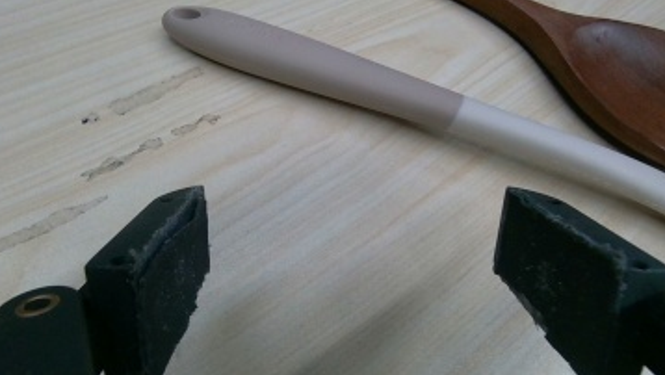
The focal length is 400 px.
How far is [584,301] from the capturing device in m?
0.072

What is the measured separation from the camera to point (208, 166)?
14.3 centimetres

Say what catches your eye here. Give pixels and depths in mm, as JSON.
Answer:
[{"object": "spoon bowl", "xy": [639, 84], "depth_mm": 177}]

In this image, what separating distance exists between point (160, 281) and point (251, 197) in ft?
0.232

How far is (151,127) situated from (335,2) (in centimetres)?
11.1

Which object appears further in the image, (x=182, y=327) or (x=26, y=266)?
(x=26, y=266)

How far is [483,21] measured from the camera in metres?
0.205

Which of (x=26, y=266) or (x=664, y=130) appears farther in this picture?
(x=664, y=130)

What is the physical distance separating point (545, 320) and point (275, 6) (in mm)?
175

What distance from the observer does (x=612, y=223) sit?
150 millimetres

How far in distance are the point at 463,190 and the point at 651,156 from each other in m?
0.079

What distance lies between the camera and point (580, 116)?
17.6 cm

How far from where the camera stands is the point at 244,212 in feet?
0.445

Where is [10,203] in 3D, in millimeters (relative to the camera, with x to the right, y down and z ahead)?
(-106, 5, 127)

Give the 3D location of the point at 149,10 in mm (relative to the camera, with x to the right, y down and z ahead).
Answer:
(-85, -83, 184)

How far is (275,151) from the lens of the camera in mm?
150

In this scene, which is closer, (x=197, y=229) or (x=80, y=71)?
(x=197, y=229)

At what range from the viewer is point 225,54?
0.162 metres
